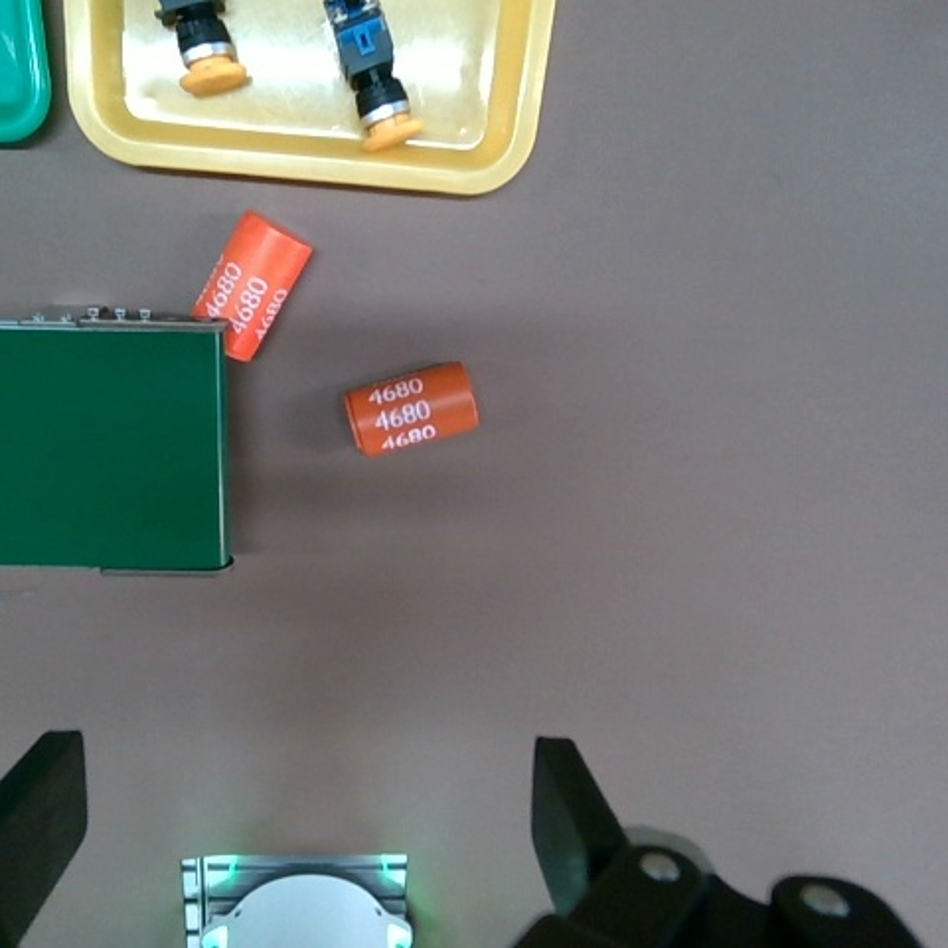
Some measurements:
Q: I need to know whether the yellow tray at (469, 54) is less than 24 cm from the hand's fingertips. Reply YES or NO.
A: NO
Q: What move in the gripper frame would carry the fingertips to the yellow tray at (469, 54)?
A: 7.4 cm to the right, then 27.5 cm up, then 31.8 cm forward
